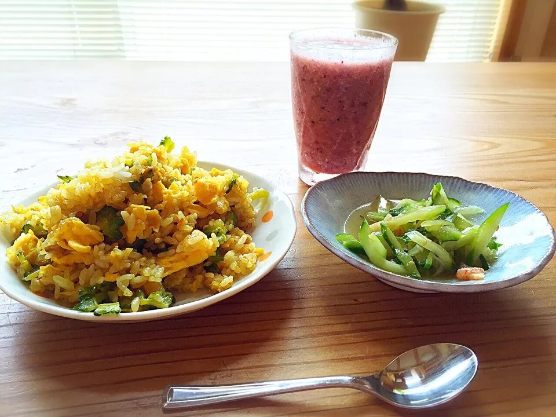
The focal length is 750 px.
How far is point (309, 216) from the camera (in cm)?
48.9
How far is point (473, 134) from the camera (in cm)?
74.2
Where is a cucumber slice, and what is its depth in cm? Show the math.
Location: (411, 217)
Endpoints: (370, 229), (445, 207)
Size in the image = sqrt((445 - 370)**2 + (229 - 207)**2) = 78 px
Actual size ~ 5.1 cm
Depth = focal length * actual size / size in the image = 750 * 5.1 / 78 = 49.0 cm
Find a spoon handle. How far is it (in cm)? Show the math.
Location: (245, 390)
Endpoints: (162, 399), (357, 378)
Size in the image = sqrt((357 - 162)**2 + (399 - 378)**2) = 196 px
Actual size ~ 10.5 cm
Depth = focal length * actual size / size in the image = 750 * 10.5 / 196 = 40.2 cm
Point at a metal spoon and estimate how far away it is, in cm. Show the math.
Location: (389, 385)
Endpoints: (162, 399), (475, 371)
Size in the image = sqrt((475 - 162)**2 + (399 - 371)**2) = 314 px
Actual size ~ 17.0 cm
Depth = focal length * actual size / size in the image = 750 * 17.0 / 314 = 40.6 cm
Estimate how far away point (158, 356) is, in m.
0.429
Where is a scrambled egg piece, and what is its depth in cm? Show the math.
Location: (189, 253)
Endpoints: (164, 269), (211, 240)
Size in the image = sqrt((211 - 164)**2 + (269 - 240)**2) = 55 px
Actual size ~ 3.4 cm
Depth = focal length * actual size / size in the image = 750 * 3.4 / 55 = 46.4 cm
